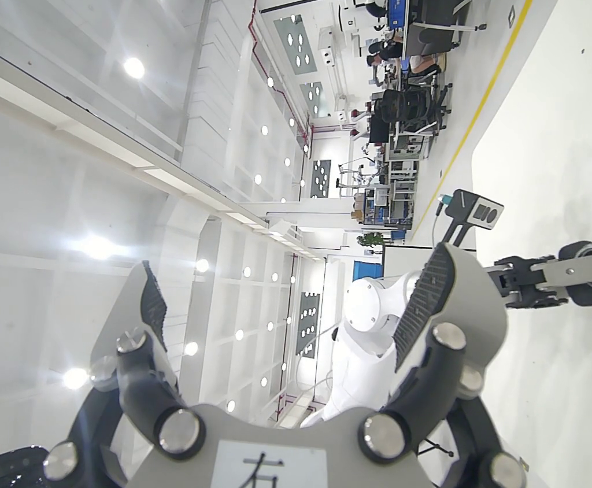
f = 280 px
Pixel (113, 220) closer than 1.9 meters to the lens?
no
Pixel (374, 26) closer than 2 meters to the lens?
no
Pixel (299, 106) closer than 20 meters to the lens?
yes
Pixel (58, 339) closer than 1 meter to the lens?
no
